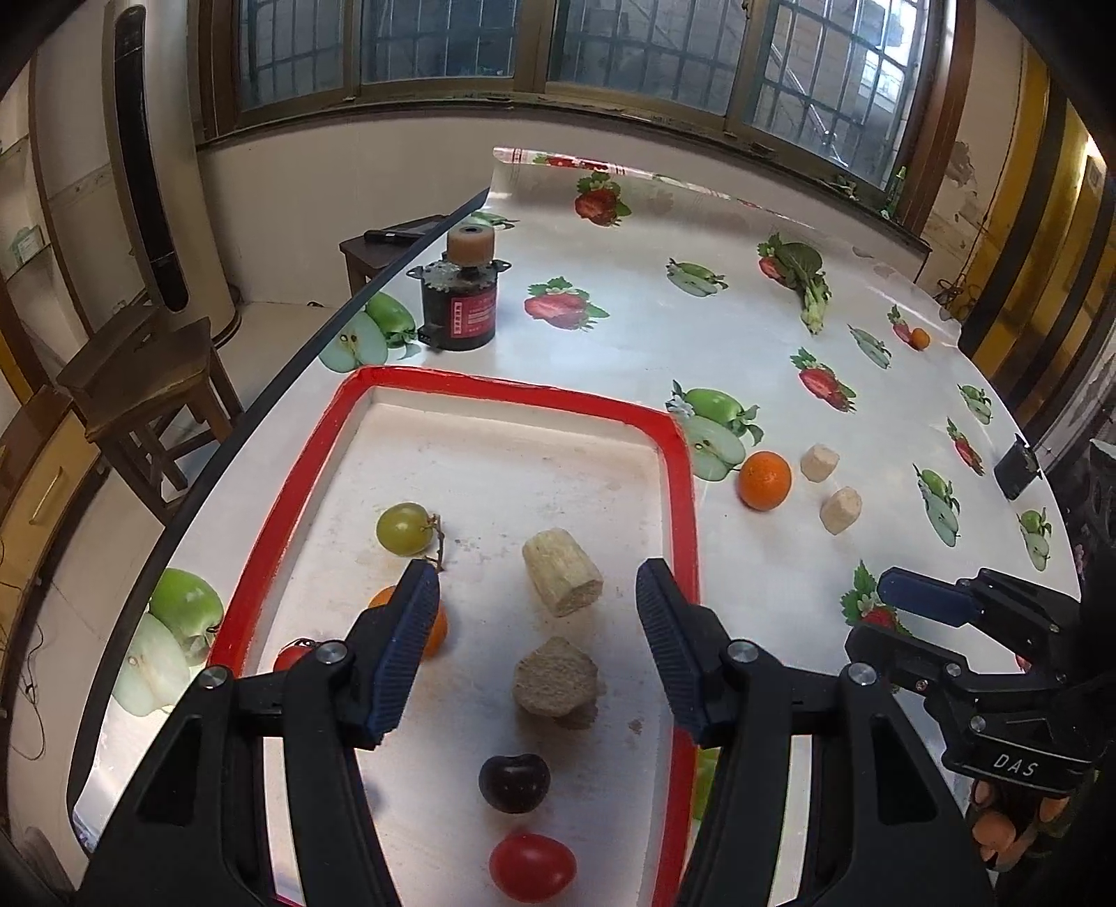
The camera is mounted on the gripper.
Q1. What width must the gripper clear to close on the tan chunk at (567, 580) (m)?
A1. 0.03 m

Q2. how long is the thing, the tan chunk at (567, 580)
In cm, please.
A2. 4 cm

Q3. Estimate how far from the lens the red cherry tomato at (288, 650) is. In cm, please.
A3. 15 cm

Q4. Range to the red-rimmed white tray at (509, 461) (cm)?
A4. 25 cm

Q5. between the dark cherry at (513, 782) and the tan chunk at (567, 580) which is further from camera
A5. The tan chunk

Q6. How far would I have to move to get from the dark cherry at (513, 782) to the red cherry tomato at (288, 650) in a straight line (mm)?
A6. 107 mm

